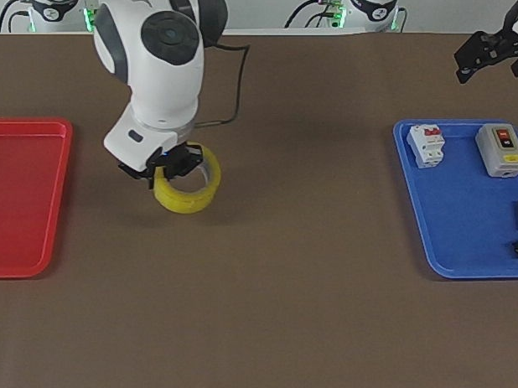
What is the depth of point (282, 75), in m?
1.17
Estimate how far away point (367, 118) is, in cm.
110.5
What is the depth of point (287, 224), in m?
0.96
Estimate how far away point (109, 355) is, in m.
0.82
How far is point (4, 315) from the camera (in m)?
0.85
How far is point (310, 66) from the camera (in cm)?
119.4
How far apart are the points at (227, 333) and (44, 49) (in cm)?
76.6
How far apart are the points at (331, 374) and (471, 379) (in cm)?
21.9
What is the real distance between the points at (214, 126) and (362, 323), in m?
0.47
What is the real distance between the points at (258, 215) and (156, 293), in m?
0.23
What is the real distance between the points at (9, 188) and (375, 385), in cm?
72.9
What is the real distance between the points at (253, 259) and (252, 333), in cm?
12.8
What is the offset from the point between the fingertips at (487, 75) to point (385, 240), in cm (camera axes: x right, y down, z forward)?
-10.8, 28.5, 15.1
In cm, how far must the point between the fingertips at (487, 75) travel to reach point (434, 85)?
37.8
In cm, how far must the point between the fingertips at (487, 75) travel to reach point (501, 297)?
38.7
